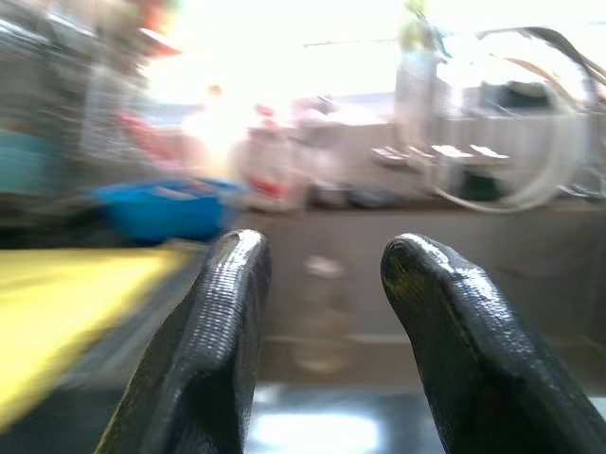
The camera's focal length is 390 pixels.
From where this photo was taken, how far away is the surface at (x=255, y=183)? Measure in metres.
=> About 0.570 m
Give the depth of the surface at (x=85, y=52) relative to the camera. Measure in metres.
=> About 0.488 m
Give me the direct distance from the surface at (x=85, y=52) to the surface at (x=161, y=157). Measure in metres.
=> About 0.171 m
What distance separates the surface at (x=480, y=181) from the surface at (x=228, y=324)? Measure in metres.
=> About 0.555 m
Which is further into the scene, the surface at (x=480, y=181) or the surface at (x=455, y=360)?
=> The surface at (x=480, y=181)
